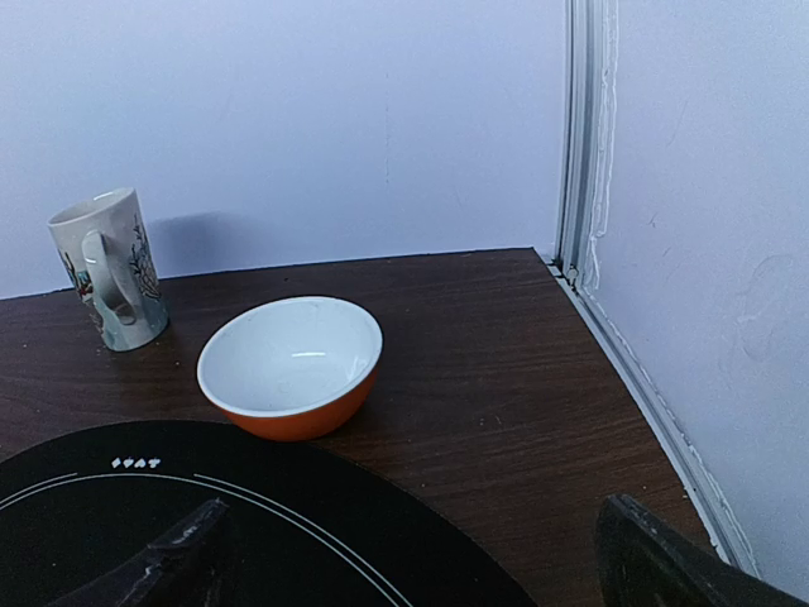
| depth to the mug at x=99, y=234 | 27.1 cm |
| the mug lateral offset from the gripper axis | 24.3 cm left |
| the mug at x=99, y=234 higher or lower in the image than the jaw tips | higher |
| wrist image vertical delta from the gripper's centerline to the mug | 2.7 cm up |
